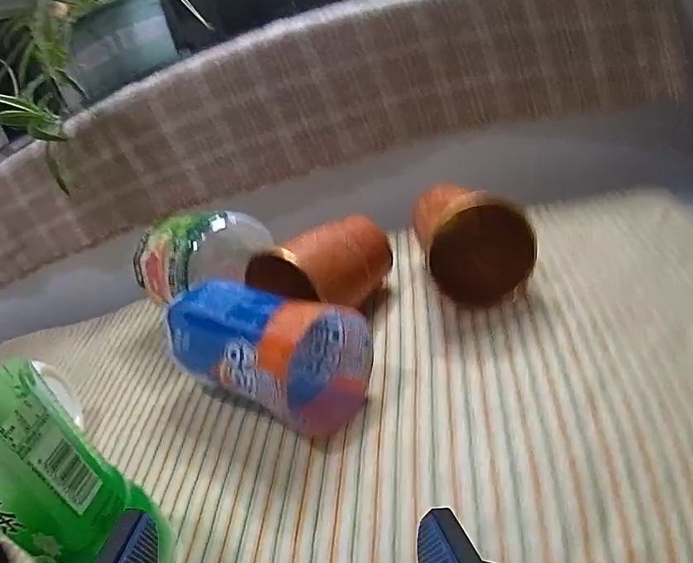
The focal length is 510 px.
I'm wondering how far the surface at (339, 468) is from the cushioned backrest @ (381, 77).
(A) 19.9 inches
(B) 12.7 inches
B
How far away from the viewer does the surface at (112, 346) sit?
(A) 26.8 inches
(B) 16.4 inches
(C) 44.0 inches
B
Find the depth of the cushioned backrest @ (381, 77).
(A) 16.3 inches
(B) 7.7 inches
A
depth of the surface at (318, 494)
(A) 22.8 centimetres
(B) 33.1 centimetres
A
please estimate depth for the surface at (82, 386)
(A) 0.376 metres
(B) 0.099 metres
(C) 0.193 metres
A
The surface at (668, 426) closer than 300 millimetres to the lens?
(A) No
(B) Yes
B
